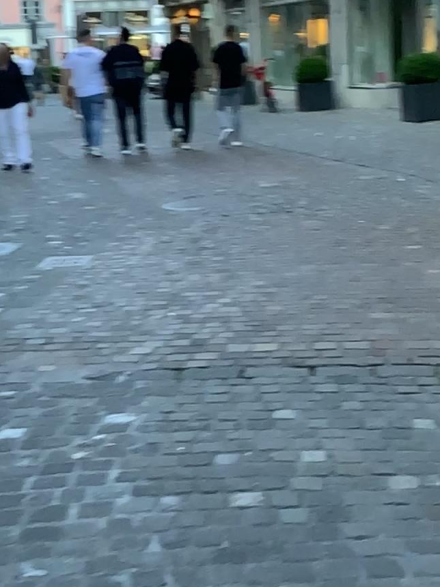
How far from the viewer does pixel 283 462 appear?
10.8 ft

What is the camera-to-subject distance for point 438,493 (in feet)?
9.92

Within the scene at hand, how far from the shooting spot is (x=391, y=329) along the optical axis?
4.71 m

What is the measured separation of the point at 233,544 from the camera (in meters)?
2.78

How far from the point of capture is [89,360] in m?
4.46

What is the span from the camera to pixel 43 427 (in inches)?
146

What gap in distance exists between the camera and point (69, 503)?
308 centimetres
